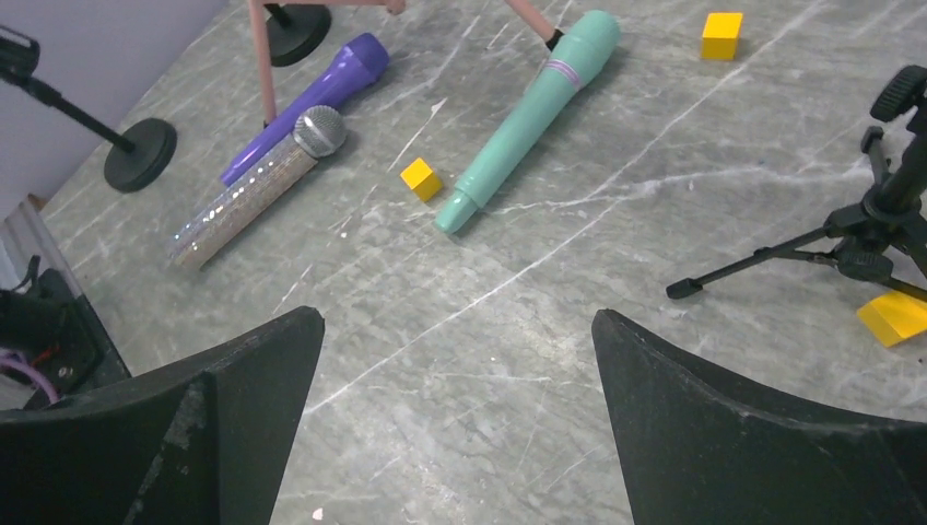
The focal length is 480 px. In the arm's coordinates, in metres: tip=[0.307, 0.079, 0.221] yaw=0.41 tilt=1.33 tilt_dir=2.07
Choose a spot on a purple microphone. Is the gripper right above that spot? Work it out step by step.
Purple microphone: at (359, 65)
Going straight down, the gripper lands at: (571, 411)
Offset right in the image ≈ -0.190 m
Offset up in the image ≈ 0.364 m
Image right, in the arm's axes = (cos(yaw), sin(yaw)) = (cos(0.41), sin(0.41)) = (0.917, 0.399)
Image up, in the arm's axes = (-sin(yaw), cos(yaw)) = (-0.399, 0.917)
Move = offset right * image right + offset up * image up = -0.190 * (0.917, 0.399) + 0.364 * (-0.399, 0.917) = (-0.319, 0.258) m
New position = tip + move = (0.307, 0.079) + (-0.319, 0.258) = (-0.012, 0.337) m
Distance to move = sqrt((-0.319)^2 + 0.258^2) = 0.410 m
Lined up (within 0.02 m)? 0.410 >= 0.02, so no
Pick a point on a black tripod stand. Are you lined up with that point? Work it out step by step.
Black tripod stand: at (880, 223)
Going straight down, the gripper lands at: (571, 411)
Offset right in the image ≈ 0.174 m
Offset up in the image ≈ 0.070 m
Image right, in the arm's axes = (cos(yaw), sin(yaw)) = (cos(0.41), sin(0.41)) = (0.917, 0.399)
Image up, in the arm's axes = (-sin(yaw), cos(yaw)) = (-0.399, 0.917)
Move = offset right * image right + offset up * image up = 0.174 * (0.917, 0.399) + 0.070 * (-0.399, 0.917) = (0.132, 0.134) m
New position = tip + move = (0.307, 0.079) + (0.132, 0.134) = (0.439, 0.213) m
Distance to move = sqrt(0.132^2 + 0.134^2) = 0.188 m
Lined up (within 0.02 m)? 0.188 >= 0.02, so no
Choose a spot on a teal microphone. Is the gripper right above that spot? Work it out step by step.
Teal microphone: at (587, 43)
Going straight down, the gripper lands at: (571, 411)
Offset right in the image ≈ 0.047 m
Offset up in the image ≈ 0.294 m
Image right, in the arm's axes = (cos(yaw), sin(yaw)) = (cos(0.41), sin(0.41)) = (0.917, 0.399)
Image up, in the arm's axes = (-sin(yaw), cos(yaw)) = (-0.399, 0.917)
Move = offset right * image right + offset up * image up = 0.047 * (0.917, 0.399) + 0.294 * (-0.399, 0.917) = (-0.074, 0.288) m
New position = tip + move = (0.307, 0.079) + (-0.074, 0.288) = (0.233, 0.367) m
Distance to move = sqrt((-0.074)^2 + 0.288^2) = 0.297 m
Lined up (within 0.02 m)? 0.297 >= 0.02, so no
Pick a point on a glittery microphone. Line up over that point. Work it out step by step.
Glittery microphone: at (319, 131)
Going straight down, the gripper lands at: (571, 411)
Offset right in the image ≈ -0.225 m
Offset up in the image ≈ 0.279 m
Image right, in the arm's axes = (cos(yaw), sin(yaw)) = (cos(0.41), sin(0.41)) = (0.917, 0.399)
Image up, in the arm's axes = (-sin(yaw), cos(yaw)) = (-0.399, 0.917)
Move = offset right * image right + offset up * image up = -0.225 * (0.917, 0.399) + 0.279 * (-0.399, 0.917) = (-0.318, 0.166) m
New position = tip + move = (0.307, 0.079) + (-0.318, 0.166) = (-0.011, 0.245) m
Distance to move = sqrt((-0.318)^2 + 0.166^2) = 0.359 m
Lined up before moving (within 0.02 m)? 0.359 >= 0.02, so no
